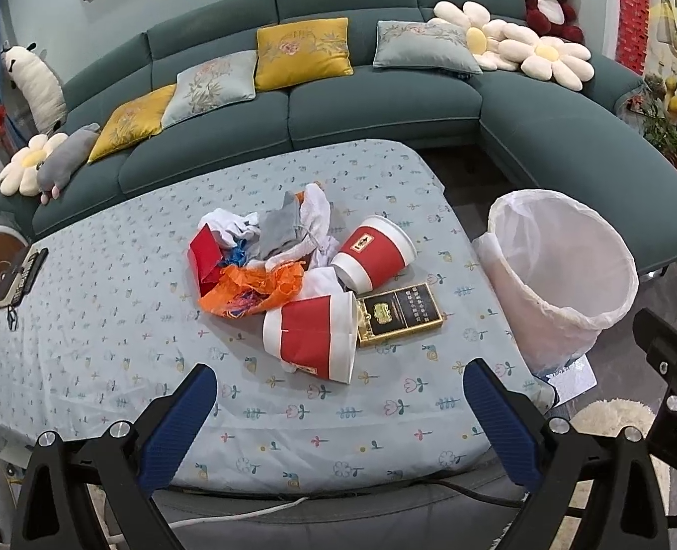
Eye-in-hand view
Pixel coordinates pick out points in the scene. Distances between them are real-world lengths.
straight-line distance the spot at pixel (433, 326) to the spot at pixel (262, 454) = 22 cm.
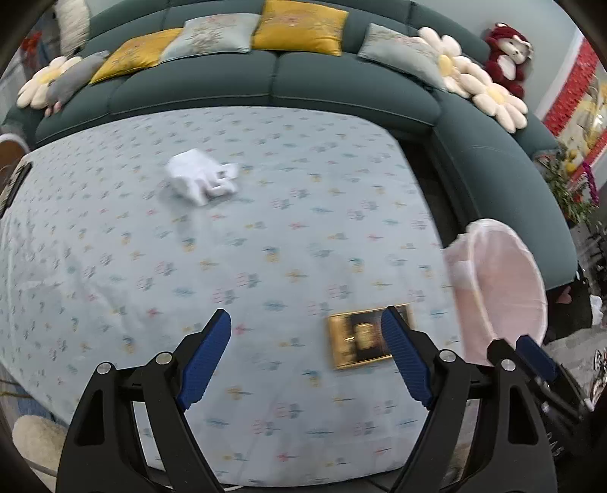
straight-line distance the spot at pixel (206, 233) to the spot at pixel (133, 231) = 11 cm.
